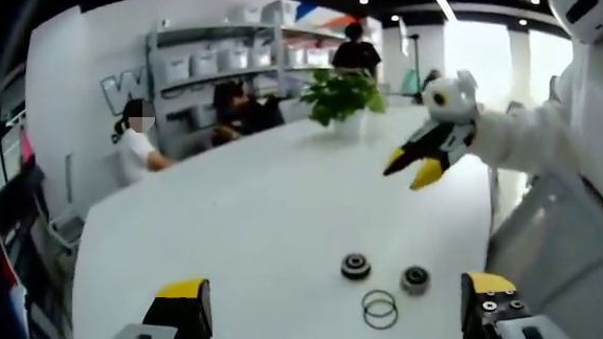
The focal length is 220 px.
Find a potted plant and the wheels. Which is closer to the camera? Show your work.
Potted plant: pixel (339, 93), depth ≈ 83.0 cm
Wheels: pixel (354, 267), depth ≈ 29.5 cm
Compare the depths: 29.5 < 83.0
Answer: wheels
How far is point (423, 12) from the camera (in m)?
3.768
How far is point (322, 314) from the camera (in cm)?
24.5
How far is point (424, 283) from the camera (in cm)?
25.1
